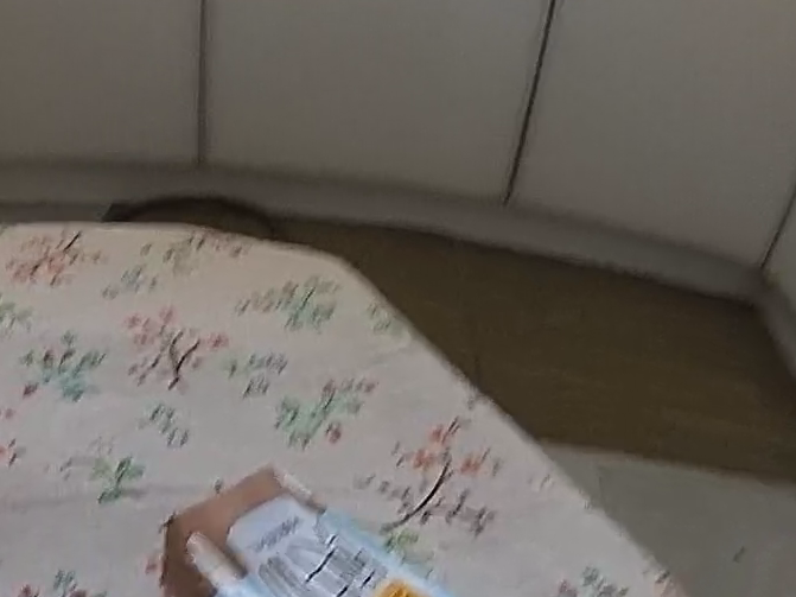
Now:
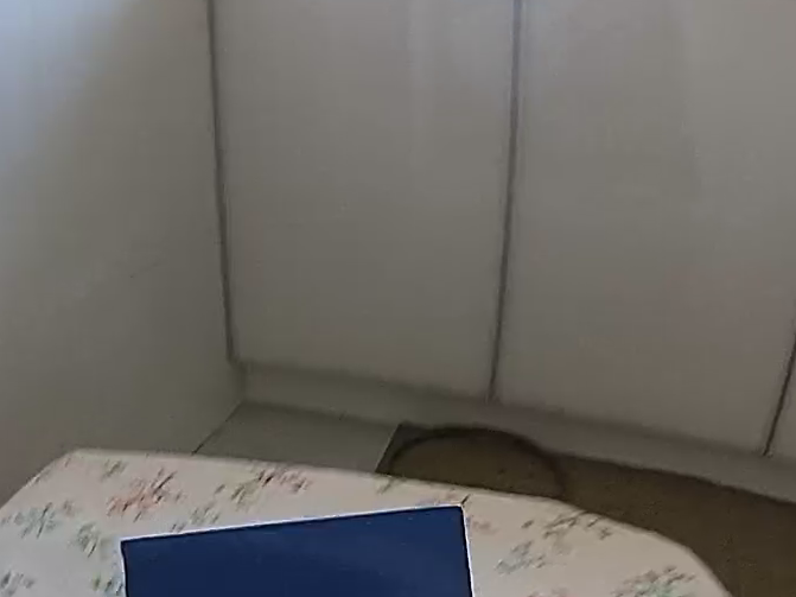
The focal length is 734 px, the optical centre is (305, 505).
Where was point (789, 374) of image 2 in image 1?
[527, 121]
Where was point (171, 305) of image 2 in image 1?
out of view
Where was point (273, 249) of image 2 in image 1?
out of view
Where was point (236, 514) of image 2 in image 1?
out of view
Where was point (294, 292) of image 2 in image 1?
out of view
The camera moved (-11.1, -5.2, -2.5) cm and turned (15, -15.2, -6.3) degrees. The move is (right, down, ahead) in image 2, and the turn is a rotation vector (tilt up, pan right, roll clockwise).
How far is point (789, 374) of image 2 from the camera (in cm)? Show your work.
Match in image 1: (527, 121)
Lens distortion: too large to triangulate
Depth ≈ 79.5 cm
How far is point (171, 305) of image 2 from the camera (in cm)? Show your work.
Match in image 1: out of view, so can't triangulate
Depth ≈ 92.4 cm
